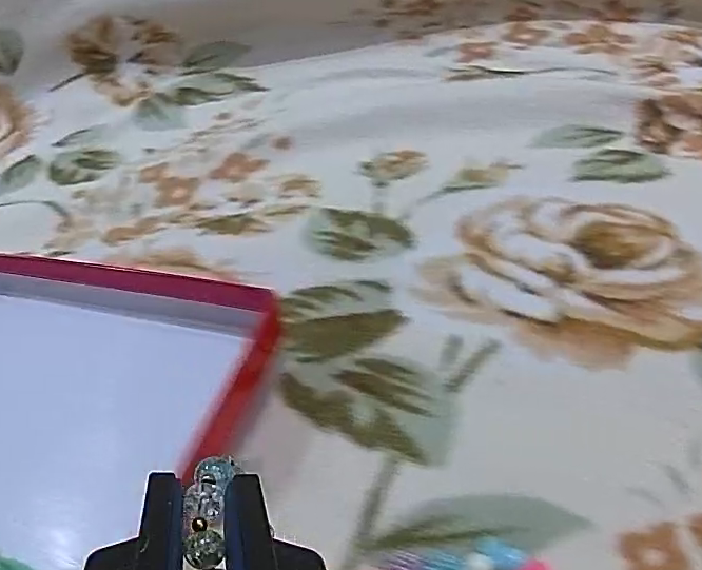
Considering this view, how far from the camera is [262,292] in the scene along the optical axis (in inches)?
11.41

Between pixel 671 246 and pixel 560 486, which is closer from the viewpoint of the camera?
pixel 560 486

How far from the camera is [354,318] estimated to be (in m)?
0.311

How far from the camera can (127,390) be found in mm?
287

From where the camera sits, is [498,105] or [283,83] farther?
[283,83]

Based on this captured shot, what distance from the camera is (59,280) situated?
0.329 m

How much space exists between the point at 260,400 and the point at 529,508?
0.128 m

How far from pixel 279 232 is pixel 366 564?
20.2 cm

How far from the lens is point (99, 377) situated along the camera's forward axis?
29.3 cm

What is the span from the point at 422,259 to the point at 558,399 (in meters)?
0.106

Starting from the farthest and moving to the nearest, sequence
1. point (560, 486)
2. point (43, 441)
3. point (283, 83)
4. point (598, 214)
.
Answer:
1. point (283, 83)
2. point (598, 214)
3. point (43, 441)
4. point (560, 486)

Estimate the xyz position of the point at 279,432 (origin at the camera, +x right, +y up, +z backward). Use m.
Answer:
(-0.029, -0.063, -0.270)

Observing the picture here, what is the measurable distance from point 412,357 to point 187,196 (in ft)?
0.670

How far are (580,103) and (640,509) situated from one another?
0.277m

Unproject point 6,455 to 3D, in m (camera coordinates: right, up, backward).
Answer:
(-0.157, -0.080, -0.262)

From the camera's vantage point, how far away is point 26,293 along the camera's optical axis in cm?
34.3

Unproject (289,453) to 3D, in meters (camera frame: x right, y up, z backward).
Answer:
(-0.024, -0.069, -0.261)

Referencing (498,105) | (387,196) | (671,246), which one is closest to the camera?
(671,246)

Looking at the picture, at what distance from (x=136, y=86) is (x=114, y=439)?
345mm

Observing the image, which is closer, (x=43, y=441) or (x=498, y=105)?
(x=43, y=441)

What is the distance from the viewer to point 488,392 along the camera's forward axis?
0.265 meters

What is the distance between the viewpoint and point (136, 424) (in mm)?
271

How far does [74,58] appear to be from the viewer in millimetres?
504
